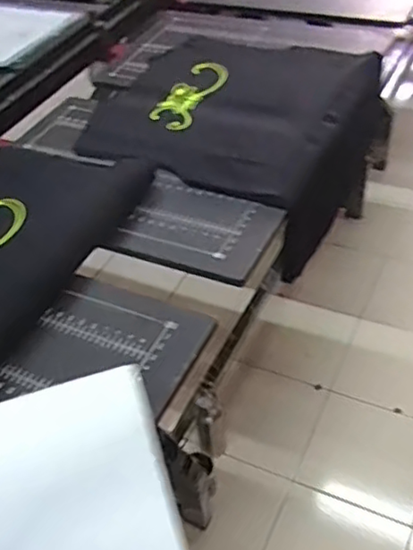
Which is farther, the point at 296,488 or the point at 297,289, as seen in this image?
the point at 297,289

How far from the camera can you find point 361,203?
8.353ft

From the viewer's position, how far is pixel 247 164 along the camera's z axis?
1.181 m

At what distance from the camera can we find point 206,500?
155.2 cm

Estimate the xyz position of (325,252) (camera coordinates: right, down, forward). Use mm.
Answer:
(431, -80, 2265)

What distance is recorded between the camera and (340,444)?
68.18 inches

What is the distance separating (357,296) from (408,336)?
0.254m

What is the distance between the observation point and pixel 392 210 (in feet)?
8.351

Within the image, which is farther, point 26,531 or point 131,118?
point 131,118

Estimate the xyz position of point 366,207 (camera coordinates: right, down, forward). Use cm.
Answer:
(65.4, -27.3, 256.6)

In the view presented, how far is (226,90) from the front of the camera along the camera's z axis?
139.8cm

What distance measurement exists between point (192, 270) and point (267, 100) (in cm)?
50.7

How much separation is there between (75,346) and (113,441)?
0.236 metres

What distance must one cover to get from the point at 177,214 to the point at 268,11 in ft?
3.593

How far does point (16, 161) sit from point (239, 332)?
96.5 cm

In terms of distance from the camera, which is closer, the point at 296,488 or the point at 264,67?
the point at 264,67

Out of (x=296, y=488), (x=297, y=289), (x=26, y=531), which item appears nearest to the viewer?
(x=26, y=531)

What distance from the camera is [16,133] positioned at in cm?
136.5

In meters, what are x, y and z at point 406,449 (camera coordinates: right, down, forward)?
(0.547, 0.478, 1.703)

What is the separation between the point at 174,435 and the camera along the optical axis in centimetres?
169.8

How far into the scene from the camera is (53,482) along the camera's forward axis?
65.5 cm

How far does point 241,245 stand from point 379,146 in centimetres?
185.2

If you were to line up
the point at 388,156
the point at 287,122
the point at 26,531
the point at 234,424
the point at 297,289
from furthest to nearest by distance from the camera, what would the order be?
the point at 388,156
the point at 297,289
the point at 234,424
the point at 287,122
the point at 26,531
